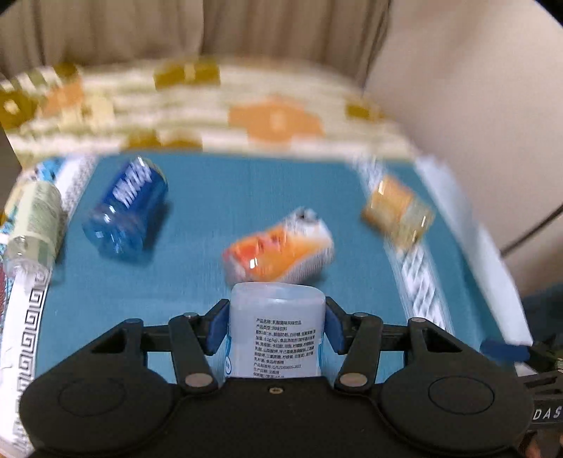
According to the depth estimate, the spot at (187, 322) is 0.10 m from the camera.
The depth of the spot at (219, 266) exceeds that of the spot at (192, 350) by 0.18 m.
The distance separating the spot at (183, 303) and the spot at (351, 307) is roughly 0.16 m.
